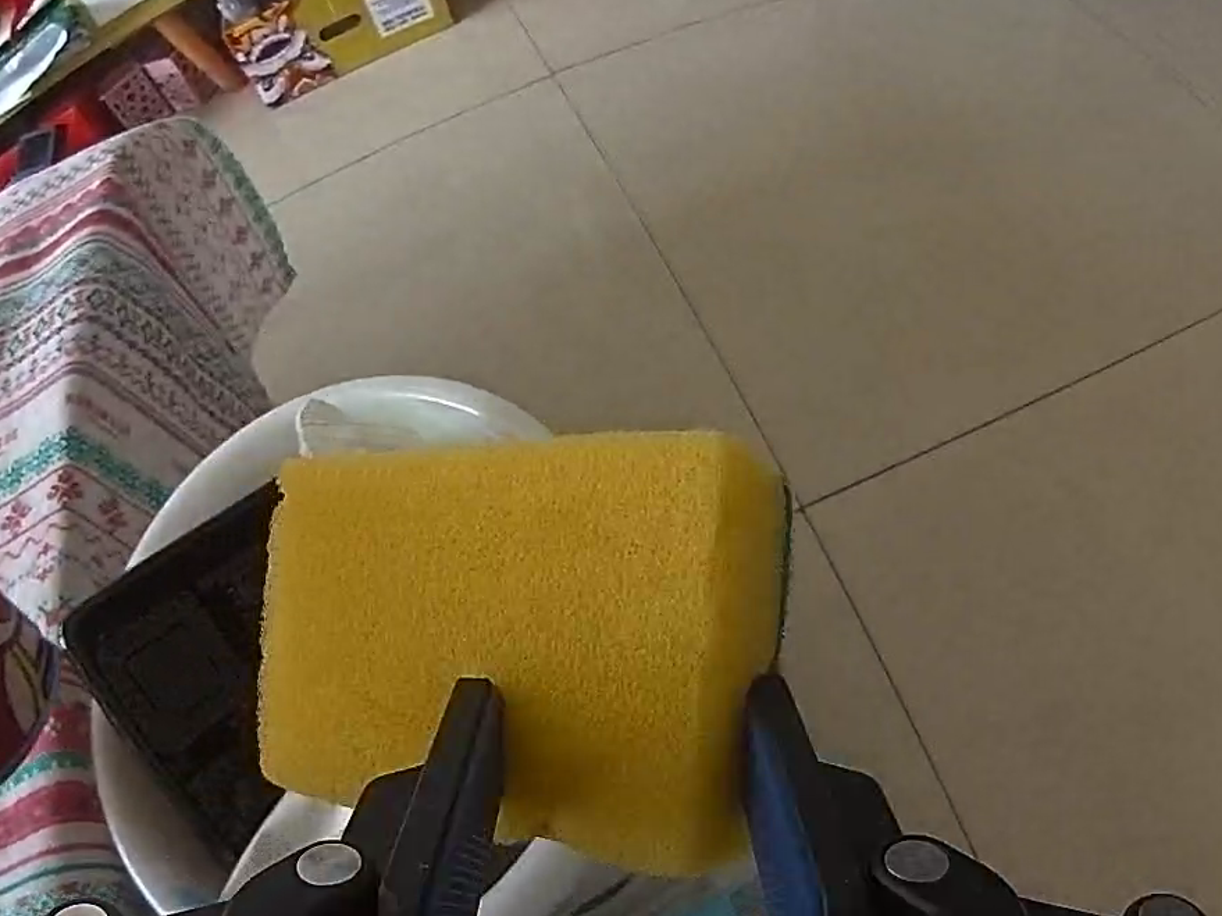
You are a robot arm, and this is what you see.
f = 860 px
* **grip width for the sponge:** 5.8 cm
